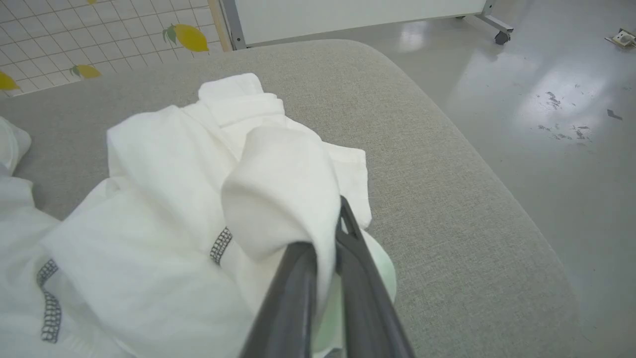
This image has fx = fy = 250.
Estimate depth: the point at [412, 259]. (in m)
About 0.184 meters.
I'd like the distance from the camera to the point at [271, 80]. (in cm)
About 29.8 centimeters.
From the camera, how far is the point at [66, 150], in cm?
About 22.5 centimeters.
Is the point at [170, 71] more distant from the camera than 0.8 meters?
No.
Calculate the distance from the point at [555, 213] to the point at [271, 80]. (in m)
About 0.723 meters.
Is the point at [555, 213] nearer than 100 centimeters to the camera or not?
Yes.
